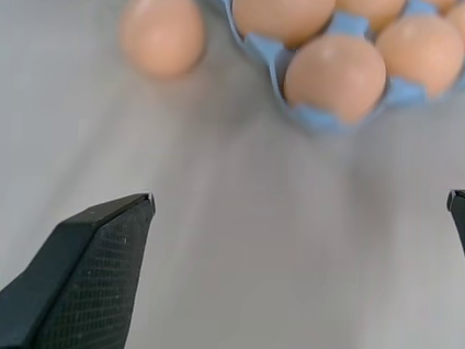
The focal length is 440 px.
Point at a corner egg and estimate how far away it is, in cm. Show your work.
Location: (421, 46)
Endpoints: (384, 30), (461, 70)
Size in the image = √((461 − 384)² + (70 − 30)²) = 87 px
True size ≈ 4.0 cm
Distance = focal length × true size ÷ size in the image = 440 × 4.0 ÷ 87 = 20.2 cm
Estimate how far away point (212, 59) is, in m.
0.237
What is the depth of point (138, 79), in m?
0.219
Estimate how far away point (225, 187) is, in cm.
18.2
